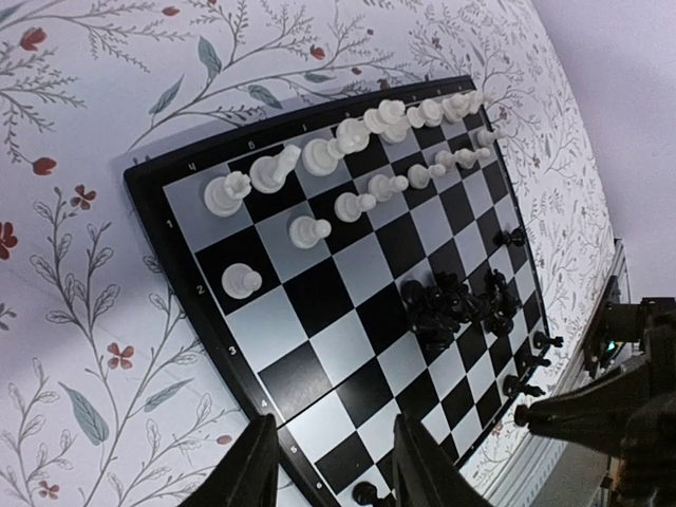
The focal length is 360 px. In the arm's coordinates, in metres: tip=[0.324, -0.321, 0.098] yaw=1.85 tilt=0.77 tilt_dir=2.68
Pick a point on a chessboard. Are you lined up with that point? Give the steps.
Chessboard: at (318, 351)
Going straight down, the gripper lands at: (247, 372)
Error right in the picture ≈ 0.039 m
Error up in the picture ≈ 0.008 m
Picture right, in the arm's axes = (cos(yaw), sin(yaw)) = (cos(1.85), sin(1.85)) = (-0.276, 0.961)
Picture up, in the arm's axes = (-sin(yaw), cos(yaw)) = (-0.961, -0.276)
Move = error right × picture right + error up × picture up = 0.039 × (-0.276, 0.961) + 0.008 × (-0.961, -0.276) = (-0.018, 0.035) m
Goal = tip + move = (0.324, -0.321) + (-0.018, 0.035) = (0.306, -0.286) m
Length of the move = √((-0.018)² + 0.035²) = 0.039 m
Lined up (within 0.02 m)? 0.039 ≥ 0.02, so no
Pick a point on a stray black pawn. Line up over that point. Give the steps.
Stray black pawn: at (512, 386)
Going straight down, the gripper lands at: (247, 372)
Error right in the picture ≈ 0.222 m
Error up in the picture ≈ -0.049 m
Picture right, in the arm's axes = (cos(yaw), sin(yaw)) = (cos(1.85), sin(1.85)) = (-0.276, 0.961)
Picture up, in the arm's axes = (-sin(yaw), cos(yaw)) = (-0.961, -0.276)
Move = error right × picture right + error up × picture up = 0.222 × (-0.276, 0.961) + (-0.049) × (-0.961, -0.276) = (-0.014, 0.227) m
Goal = tip + move = (0.324, -0.321) + (-0.014, 0.227) = (0.310, -0.094) m
Length of the move = √((-0.014)² + 0.227²) = 0.227 m
Lined up before the move (within 0.02 m)? 0.227 ≥ 0.02, so no
